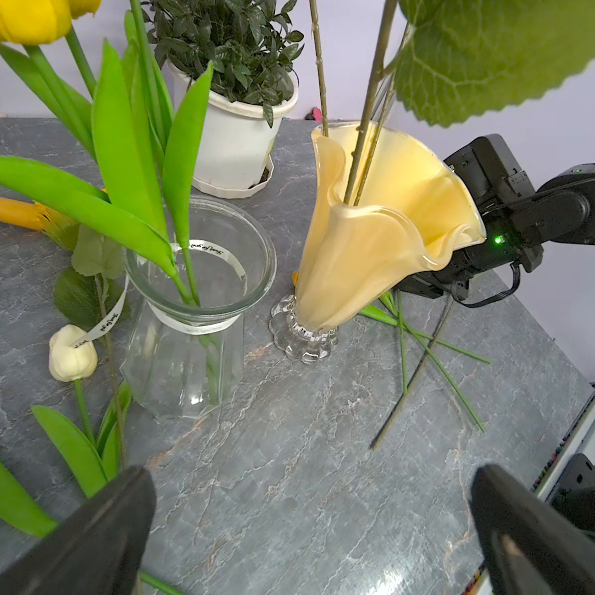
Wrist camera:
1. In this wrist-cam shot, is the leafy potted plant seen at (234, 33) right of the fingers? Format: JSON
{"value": false}
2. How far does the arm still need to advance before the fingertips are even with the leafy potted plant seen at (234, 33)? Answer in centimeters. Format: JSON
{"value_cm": 38.3}
